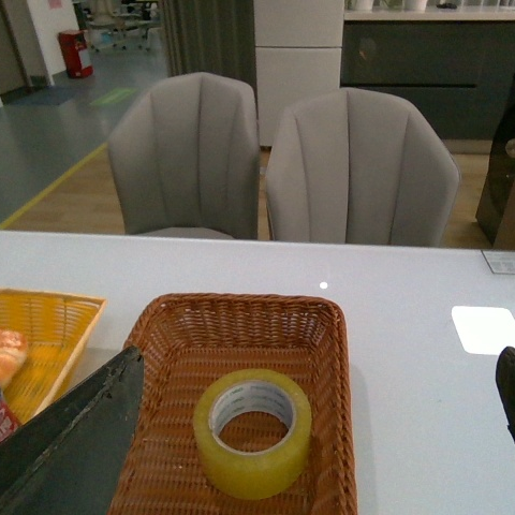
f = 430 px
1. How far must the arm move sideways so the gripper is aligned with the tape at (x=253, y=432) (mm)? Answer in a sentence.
I need to move sideways to line up with the tape at (x=253, y=432), and the move is 42 mm left.
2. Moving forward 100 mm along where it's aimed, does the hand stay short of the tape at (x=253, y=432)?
yes
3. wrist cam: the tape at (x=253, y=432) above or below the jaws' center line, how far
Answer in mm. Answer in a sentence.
In the gripper's frame, the tape at (x=253, y=432)'s up/down displacement from the approach line is 315 mm down.
